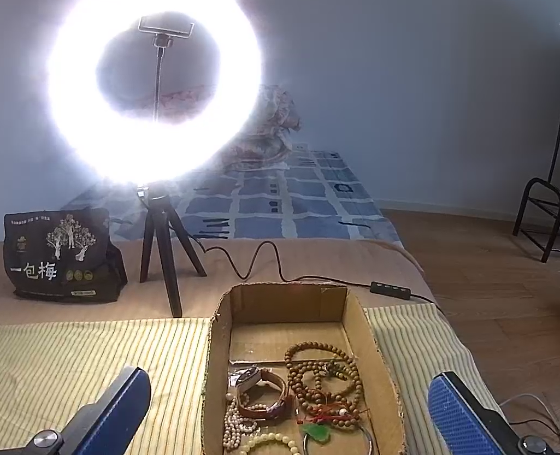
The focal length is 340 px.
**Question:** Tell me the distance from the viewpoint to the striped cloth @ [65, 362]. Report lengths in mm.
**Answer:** 358

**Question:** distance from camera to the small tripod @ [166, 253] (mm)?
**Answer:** 469

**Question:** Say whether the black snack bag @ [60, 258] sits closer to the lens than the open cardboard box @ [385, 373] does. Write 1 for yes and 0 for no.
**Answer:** 0

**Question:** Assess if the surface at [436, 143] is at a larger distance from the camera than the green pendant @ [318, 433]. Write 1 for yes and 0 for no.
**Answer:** 1

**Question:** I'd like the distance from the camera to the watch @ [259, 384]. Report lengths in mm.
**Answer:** 351

